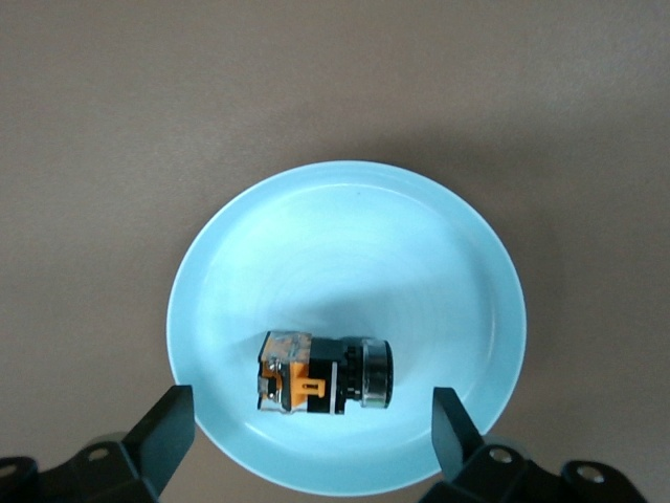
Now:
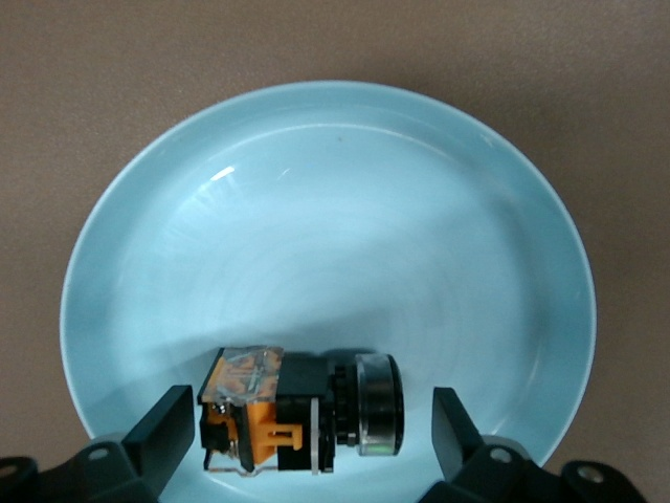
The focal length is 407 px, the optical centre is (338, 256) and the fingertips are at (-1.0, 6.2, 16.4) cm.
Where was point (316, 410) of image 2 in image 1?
[335, 370]
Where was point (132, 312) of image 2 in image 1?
[211, 303]
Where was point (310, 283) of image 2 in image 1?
[333, 288]
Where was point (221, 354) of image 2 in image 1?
[269, 335]
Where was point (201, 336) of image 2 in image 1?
[255, 322]
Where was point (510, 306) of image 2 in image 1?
[471, 312]
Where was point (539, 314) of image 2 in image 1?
[490, 320]
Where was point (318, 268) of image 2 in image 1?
[339, 278]
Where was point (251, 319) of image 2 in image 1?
[291, 311]
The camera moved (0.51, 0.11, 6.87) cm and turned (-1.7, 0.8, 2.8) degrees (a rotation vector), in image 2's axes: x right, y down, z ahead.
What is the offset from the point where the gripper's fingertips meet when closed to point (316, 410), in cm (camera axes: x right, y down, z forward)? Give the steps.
Match in image 1: (335, 370)
Lens distortion: small
Without the rotation = (335, 370) rotated by (1.7, -0.8, -2.8) degrees = (335, 357)
Shift in y = 357 − 410 = -53 px
Pixels from centre = 357 − 256 = 101 px
Depth = (focal length × move down − pixels from centre × move ahead) / shift = (407 × 0.11 − 101 × 6.87) / (-53) = (44.77 − 693.87) / (-53) = -649.1 / (-53) = 12.2 cm
Right of the camera = (x − centre x) × depth / focal length = (316 − 338) × 12.2 / 407 = -0.7 cm
Down from the camera = (y − centre y) × depth / focal length = (410 − 256) × 12.2 / 407 = 4.6 cm
Offset = (right, down, depth) − fingertips = (-0.7, 4.6, 12.2) − (-1.0, 6.2, 16.4) = (0.3, -1.6, -4.2) cm
Between the fingers? no
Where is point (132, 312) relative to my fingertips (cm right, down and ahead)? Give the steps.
Match in image 1: (211, 303)
Lens distortion: small
Without the rotation = (211, 303) rotated by (1.7, -0.8, -2.8) degrees = (207, 297)
Shift in x = 207 − 132 = 75 px
Pixels from centre = 207 − 338 = -131 px
Depth = (focal length × move right − pixels from centre × move ahead) / shift = (407 × 0.51 − (-131) × 6.87) / 75 = (207.57 − (-899.97)) / 75 = 1107.54 / 75 = 14.8 cm
Right of the camera = (x − centre x) × depth / focal length = (132 − 338) × 14.8 / 407 = -7.5 cm
Down from the camera = (y − centre y) × depth / focal length = (312 − 256) × 14.8 / 407 = 2.0 cm
Offset = (right, down, depth) − fingertips = (-7.5, 2.0, 14.8) − (-1.0, 6.2, 16.4) = (-6.5, -4.2, -1.6) cm
Between the fingers? no
